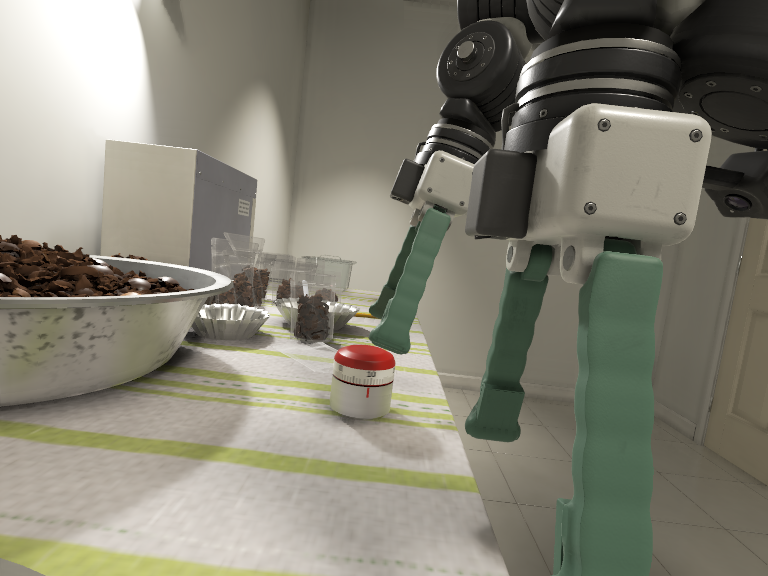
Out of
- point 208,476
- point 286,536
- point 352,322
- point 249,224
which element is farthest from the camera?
point 249,224

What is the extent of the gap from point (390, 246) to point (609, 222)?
104.89 inches

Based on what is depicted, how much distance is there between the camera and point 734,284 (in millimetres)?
2270

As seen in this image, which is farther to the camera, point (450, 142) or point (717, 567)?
point (717, 567)

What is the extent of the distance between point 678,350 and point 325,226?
8.007 feet

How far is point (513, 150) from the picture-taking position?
0.174 metres

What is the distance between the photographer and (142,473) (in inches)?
10.65

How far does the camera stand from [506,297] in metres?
0.237

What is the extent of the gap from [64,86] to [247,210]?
0.525 m

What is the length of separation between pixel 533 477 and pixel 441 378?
1109mm

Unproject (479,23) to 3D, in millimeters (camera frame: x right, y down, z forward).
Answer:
(84, -232, 360)

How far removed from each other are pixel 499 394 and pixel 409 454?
121mm

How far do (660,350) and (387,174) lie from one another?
87.31 inches

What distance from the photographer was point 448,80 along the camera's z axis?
1.212ft

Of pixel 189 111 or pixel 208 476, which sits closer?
pixel 208 476

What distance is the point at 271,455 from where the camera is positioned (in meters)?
0.311

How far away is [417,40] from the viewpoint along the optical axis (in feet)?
8.708

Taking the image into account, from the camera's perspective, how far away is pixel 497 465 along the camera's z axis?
1866 mm

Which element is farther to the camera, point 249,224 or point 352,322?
point 249,224

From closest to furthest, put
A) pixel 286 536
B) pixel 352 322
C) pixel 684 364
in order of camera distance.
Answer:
pixel 286 536
pixel 352 322
pixel 684 364

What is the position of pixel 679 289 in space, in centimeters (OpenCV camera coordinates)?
(194.3, 1.0, 269.6)

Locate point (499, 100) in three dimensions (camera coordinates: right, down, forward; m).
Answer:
(0.103, -0.168, 0.367)

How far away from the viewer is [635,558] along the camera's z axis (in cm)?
12.5
